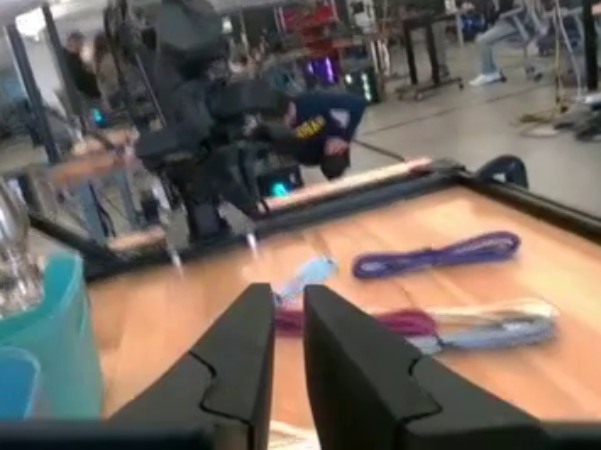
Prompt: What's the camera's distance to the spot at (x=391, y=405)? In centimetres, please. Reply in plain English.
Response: Close to 7 cm.

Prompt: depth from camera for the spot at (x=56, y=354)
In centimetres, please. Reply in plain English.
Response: Looks like 35 cm.

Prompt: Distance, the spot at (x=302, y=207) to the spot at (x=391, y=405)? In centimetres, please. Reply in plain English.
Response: Straight line: 76 cm.

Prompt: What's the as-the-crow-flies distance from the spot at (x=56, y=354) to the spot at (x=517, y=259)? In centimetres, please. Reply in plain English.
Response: About 43 cm apart.

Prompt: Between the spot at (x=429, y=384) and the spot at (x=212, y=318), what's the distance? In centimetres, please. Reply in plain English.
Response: I'd say 52 cm.

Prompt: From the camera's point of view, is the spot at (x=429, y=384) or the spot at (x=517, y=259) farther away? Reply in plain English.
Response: The farther one is the spot at (x=517, y=259).

